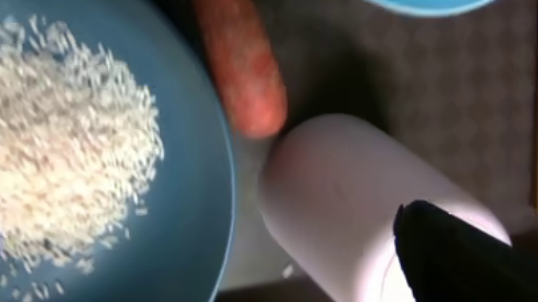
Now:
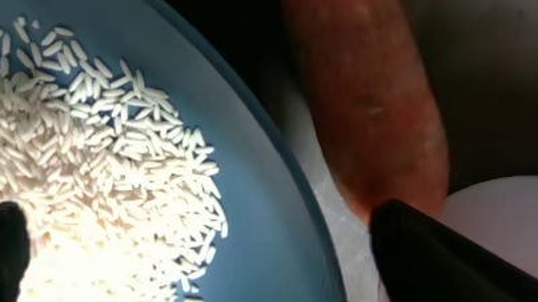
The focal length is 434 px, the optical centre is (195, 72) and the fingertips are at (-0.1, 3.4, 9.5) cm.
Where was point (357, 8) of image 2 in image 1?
[233, 9]
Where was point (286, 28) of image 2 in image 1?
[197, 21]
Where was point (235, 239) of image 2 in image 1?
[170, 160]
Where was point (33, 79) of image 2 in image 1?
[39, 55]
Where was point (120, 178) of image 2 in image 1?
[95, 120]
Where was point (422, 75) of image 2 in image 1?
[268, 45]
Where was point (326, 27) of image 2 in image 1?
[218, 18]
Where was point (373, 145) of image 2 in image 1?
[244, 82]
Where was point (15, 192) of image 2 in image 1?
[27, 127]
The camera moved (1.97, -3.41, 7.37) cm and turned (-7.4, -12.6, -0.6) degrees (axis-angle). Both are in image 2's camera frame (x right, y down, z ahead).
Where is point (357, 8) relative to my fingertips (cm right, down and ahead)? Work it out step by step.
Match in image 1: (233, 9)
Lens distortion: small
Without the rotation = (233, 9) rotated by (7.4, 12.6, 0.6) degrees = (336, -53)
Disparity in y = -53 − 8 = -61 px
Pixels from centre = -53 − 72 = -125 px
Depth = (focal length × move down − pixels from centre × move ahead) / disparity = (434 × (-3.41) − (-125) × 7.37) / (-61) = (-1479.94 − (-921.25)) / (-61) = -558.69 / (-61) = 9.2 cm
Right of the camera = (x − centre x) × depth / focal length = (357 − 195) × 9.2 / 434 = 3.4 cm
Down from the camera = (y − centre y) × depth / focal length = (8 − 72) × 9.2 / 434 = -1.4 cm
Offset = (right, down, depth) − fingertips = (3.4, -1.4, 9.2) − (-0.1, 3.4, 9.5) = (3.5, -4.8, -0.3) cm
Would the fingertips close on that exact spot? no
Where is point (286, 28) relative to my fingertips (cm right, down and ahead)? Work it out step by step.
Match in image 1: (197, 21)
Lens distortion: small
Without the rotation = (197, 21) rotated by (7.4, 12.6, 0.6) degrees = (296, -39)
Disparity in y = -39 − 28 = -67 px
Pixels from centre = -39 − 72 = -111 px
Depth = (focal length × move down − pixels from centre × move ahead) / disparity = (434 × (-3.41) − (-111) × 7.37) / (-67) = (-1479.94 − (-818.07)) / (-67) = -661.87 / (-67) = 9.9 cm
Right of the camera = (x − centre x) × depth / focal length = (286 − 195) × 9.9 / 434 = 2.1 cm
Down from the camera = (y − centre y) × depth / focal length = (28 − 72) × 9.9 / 434 = -1.0 cm
Offset = (right, down, depth) − fingertips = (2.1, -1.0, 9.9) − (-0.1, 3.4, 9.5) = (2.2, -4.4, 0.4) cm
Would the fingertips close on that exact spot? no
